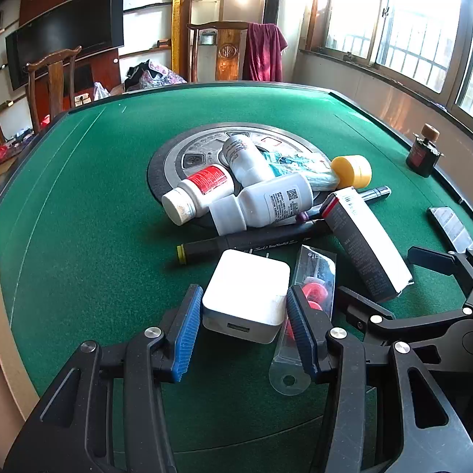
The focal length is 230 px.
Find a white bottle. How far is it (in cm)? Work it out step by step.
Position in the image: (265, 202)
Edges: (214, 220), (310, 187)
Size in pixels = √((310 - 214)² + (220 - 187)²) = 102 px
Real size ≈ 7.8 cm
Distance from the camera = focal length · real size / size in pixels = 230 · 7.8 / 102 = 17.6 cm
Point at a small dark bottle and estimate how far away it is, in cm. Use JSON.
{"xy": [423, 156], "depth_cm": 28.7}
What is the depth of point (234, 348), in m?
0.130
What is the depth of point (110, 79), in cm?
141.2
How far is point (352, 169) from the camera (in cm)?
21.1
